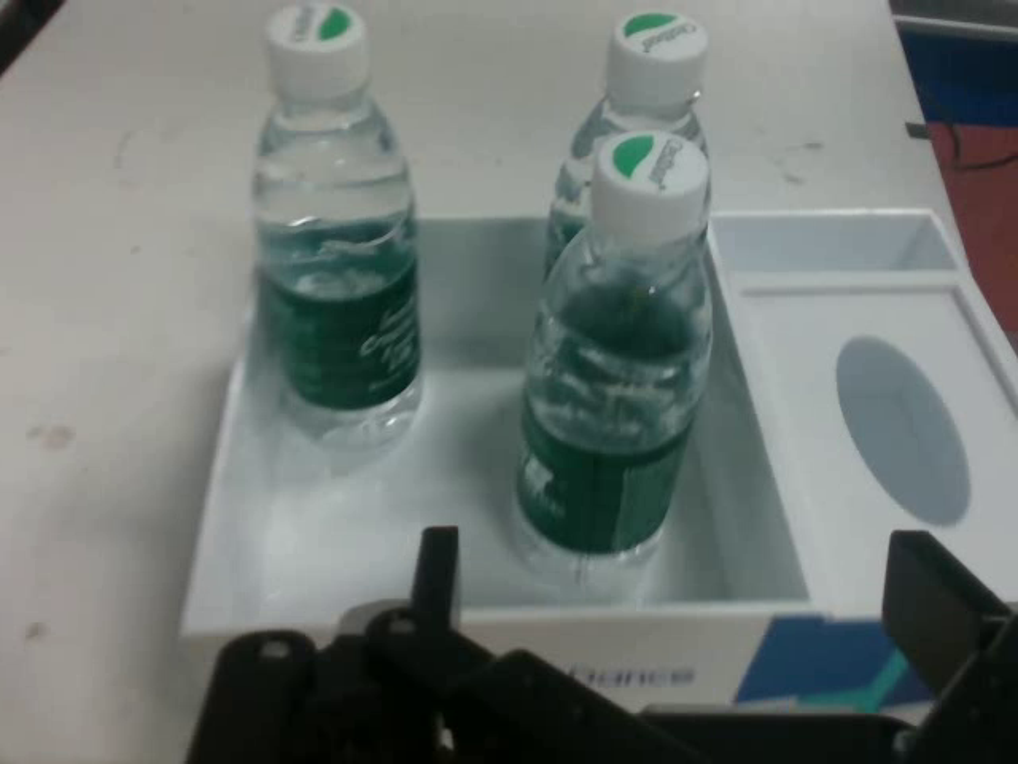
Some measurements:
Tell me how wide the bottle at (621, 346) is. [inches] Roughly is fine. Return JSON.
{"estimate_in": 2}
